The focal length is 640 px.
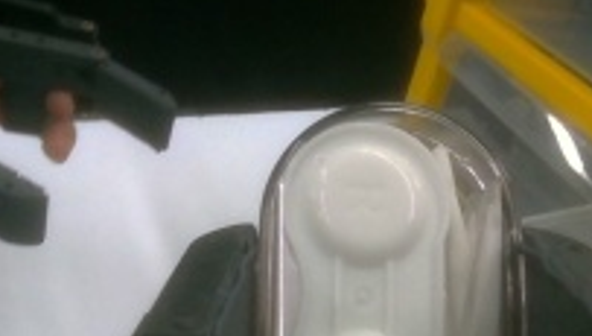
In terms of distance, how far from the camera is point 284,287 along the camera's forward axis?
0.080m

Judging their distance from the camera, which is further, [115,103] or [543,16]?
[115,103]

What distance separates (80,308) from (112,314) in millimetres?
19

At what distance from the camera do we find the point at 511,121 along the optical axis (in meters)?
0.251

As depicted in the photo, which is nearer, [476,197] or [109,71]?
[476,197]

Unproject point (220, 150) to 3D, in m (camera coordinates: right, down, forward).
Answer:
(-0.062, -0.013, 0.537)

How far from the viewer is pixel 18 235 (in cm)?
20.9

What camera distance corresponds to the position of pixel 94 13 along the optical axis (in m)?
0.529

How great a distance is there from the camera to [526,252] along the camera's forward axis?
8.3cm

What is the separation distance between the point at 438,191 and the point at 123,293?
0.344m

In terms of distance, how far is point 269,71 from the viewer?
59.8 centimetres

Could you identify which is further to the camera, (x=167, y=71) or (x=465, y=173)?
(x=167, y=71)

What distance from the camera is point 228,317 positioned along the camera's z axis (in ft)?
0.240

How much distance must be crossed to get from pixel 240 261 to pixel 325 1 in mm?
517

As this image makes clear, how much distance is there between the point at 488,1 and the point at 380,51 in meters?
0.344

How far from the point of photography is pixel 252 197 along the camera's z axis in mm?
493

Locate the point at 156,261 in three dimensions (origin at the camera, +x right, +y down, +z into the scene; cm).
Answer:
(-9.2, 6.2, 42.0)

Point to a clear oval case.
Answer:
[389,311]
